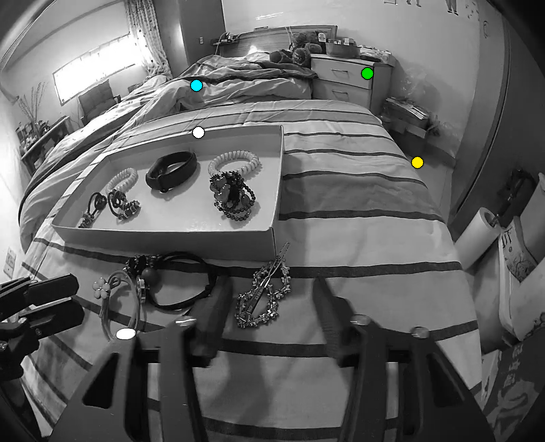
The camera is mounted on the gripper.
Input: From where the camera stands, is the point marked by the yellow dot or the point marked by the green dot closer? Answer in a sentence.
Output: The point marked by the green dot is nearer.
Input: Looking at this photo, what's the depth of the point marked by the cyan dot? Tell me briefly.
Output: Around 75.5 centimetres.
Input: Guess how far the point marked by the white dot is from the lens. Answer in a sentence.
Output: The depth is 22.5 centimetres.
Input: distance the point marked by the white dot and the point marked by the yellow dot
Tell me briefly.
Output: Just about 139.4 centimetres.
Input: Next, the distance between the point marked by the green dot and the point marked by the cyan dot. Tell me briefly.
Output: 87.1 centimetres or so.
